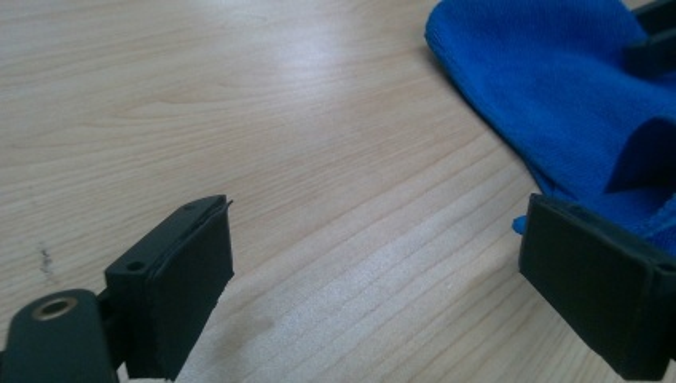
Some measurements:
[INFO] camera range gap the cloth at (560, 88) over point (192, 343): 13.2 cm
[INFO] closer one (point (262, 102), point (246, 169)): point (246, 169)
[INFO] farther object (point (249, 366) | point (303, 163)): point (303, 163)
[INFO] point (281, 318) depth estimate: 12.2 cm
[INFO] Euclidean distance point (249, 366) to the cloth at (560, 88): 22.2 cm
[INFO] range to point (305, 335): 11.9 cm
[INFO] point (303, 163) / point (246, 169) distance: 2.6 cm
